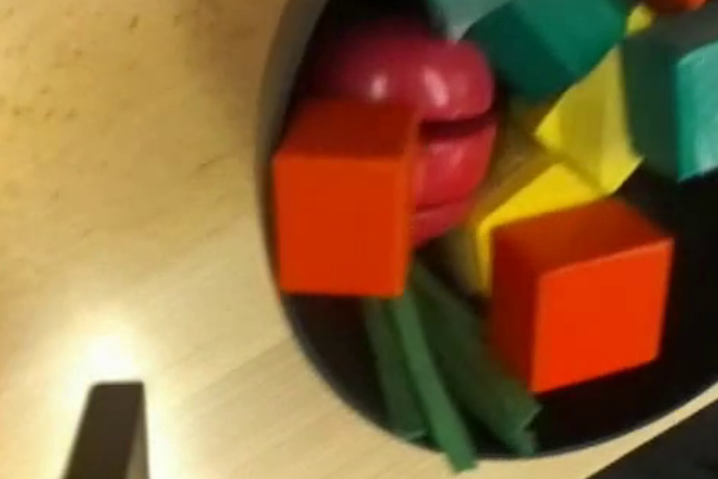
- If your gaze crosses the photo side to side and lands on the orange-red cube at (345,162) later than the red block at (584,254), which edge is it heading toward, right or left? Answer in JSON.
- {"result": "left"}
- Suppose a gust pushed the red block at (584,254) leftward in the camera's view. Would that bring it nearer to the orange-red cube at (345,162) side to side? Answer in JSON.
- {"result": "yes"}
